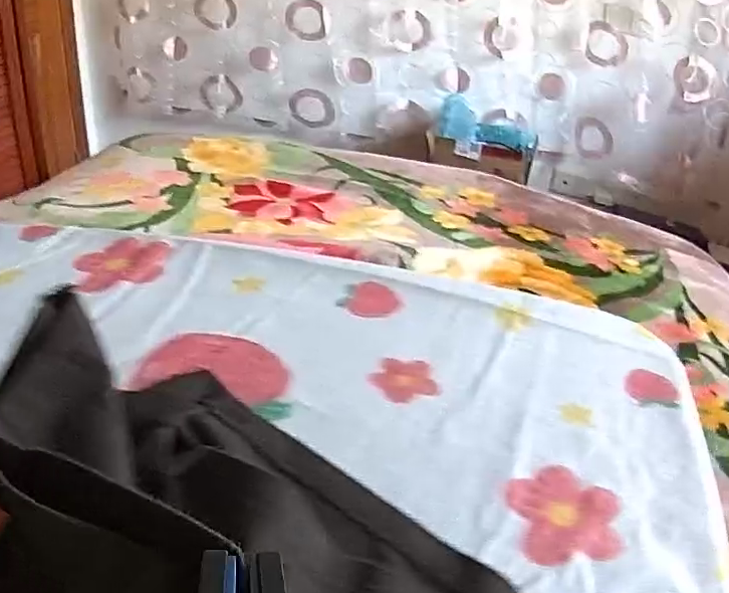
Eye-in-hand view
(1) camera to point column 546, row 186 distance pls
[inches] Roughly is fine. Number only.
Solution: 83
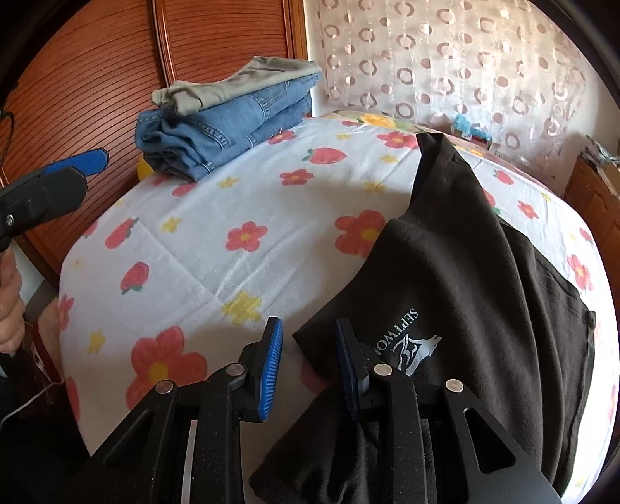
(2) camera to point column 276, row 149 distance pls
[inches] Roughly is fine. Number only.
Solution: 9
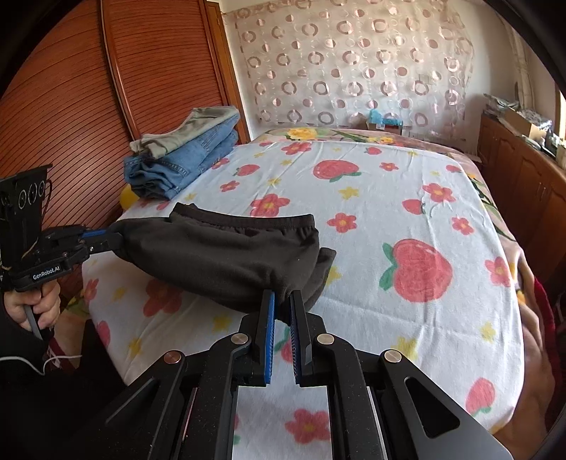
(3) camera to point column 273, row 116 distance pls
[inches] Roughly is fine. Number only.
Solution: 84
